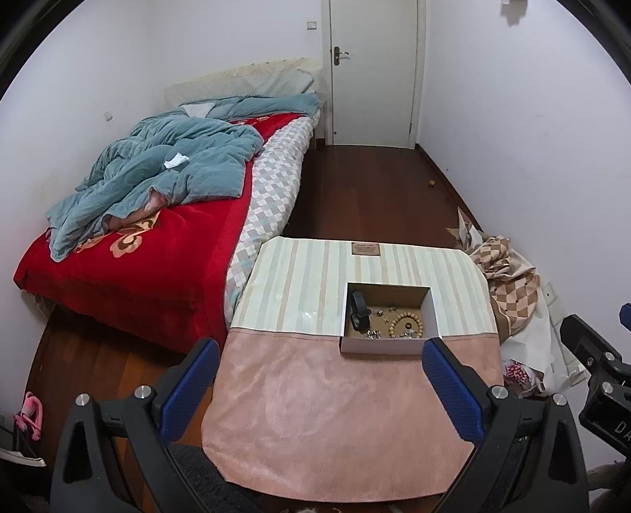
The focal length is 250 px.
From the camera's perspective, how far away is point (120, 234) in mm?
692

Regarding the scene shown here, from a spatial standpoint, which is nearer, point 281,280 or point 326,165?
point 281,280

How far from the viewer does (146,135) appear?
1.055 metres

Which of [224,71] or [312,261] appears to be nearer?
[312,261]

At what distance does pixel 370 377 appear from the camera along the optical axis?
0.415 meters

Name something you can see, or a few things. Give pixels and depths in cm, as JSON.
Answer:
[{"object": "box", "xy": [385, 345], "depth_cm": 41.2}]

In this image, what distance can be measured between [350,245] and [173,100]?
2582 mm

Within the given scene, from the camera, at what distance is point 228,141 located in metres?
0.964

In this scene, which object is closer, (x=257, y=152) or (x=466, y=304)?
(x=466, y=304)

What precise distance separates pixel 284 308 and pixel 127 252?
52.6 cm

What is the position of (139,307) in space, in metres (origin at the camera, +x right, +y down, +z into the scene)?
(-0.528, 0.146, 0.595)

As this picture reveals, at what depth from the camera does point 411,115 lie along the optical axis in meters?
2.086

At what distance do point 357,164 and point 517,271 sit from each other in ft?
5.301

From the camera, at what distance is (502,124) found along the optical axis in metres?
0.910

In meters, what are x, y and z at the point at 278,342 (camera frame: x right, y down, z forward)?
(-0.075, 0.172, 0.475)

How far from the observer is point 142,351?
0.880m

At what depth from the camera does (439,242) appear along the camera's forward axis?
134.1 cm

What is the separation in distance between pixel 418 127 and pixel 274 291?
2.441 m
